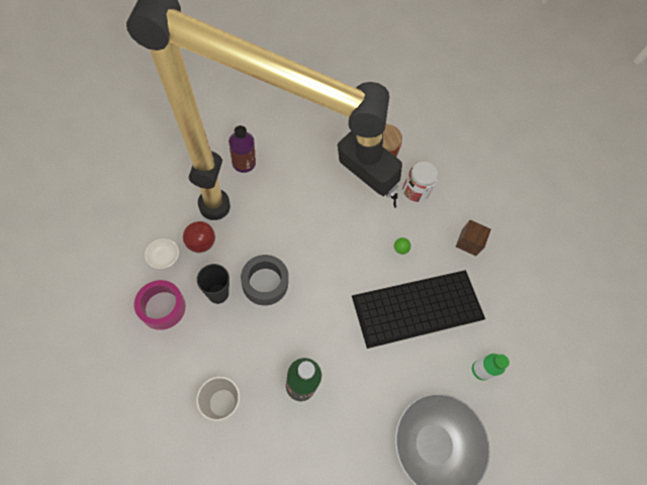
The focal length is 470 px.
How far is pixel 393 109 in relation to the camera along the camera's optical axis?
1.387 metres

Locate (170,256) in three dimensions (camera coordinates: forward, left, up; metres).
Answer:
(1.127, 0.369, -0.033)

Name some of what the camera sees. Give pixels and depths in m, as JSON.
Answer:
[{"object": "bottle", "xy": [302, 379], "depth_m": 0.863}, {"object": "keyboard", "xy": [417, 308], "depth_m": 1.117}, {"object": "jar", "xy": [420, 181], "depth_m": 1.177}]

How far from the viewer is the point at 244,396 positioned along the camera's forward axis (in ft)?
3.326

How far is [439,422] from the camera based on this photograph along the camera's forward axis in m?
1.024

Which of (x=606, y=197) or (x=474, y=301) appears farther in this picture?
(x=606, y=197)

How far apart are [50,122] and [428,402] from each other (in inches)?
47.08

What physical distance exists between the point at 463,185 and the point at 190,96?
79.0 cm

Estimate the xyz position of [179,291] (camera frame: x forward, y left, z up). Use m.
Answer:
(1.048, 0.323, -0.110)

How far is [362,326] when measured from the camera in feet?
3.571

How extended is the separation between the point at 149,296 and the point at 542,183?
1090 mm

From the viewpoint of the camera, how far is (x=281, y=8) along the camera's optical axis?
4.988 feet

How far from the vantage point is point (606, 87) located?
1.509m

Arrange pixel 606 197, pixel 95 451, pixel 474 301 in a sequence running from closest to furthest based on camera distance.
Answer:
pixel 95 451 < pixel 474 301 < pixel 606 197

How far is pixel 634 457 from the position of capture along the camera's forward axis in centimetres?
103.7

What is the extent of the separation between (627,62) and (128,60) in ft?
5.252

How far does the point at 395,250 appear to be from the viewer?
1.172m
